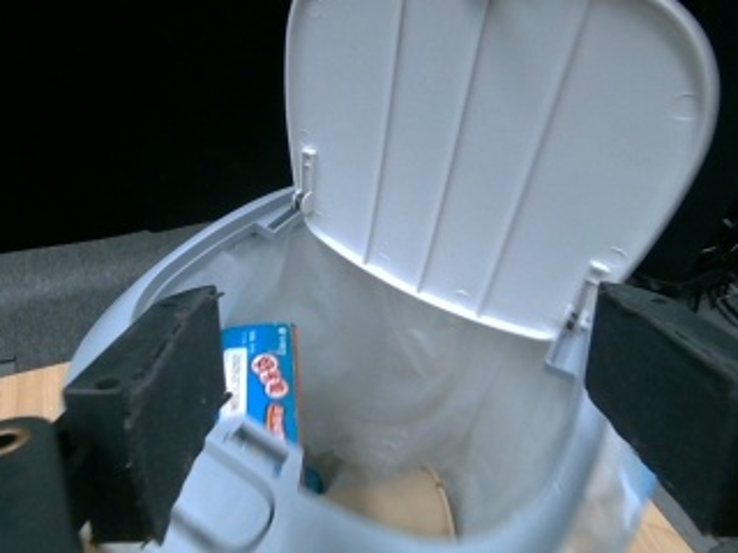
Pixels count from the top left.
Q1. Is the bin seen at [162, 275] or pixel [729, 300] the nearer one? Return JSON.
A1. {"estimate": "bin seen at [162, 275]"}

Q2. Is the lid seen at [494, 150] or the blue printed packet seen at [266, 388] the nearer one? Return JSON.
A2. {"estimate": "lid"}

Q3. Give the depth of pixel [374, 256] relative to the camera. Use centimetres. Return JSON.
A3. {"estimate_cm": 26.2}

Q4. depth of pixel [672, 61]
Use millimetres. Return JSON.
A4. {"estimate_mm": 155}

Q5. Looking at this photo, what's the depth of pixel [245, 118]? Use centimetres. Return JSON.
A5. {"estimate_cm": 135.2}

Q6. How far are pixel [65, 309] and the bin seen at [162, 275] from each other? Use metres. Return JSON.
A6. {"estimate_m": 1.351}

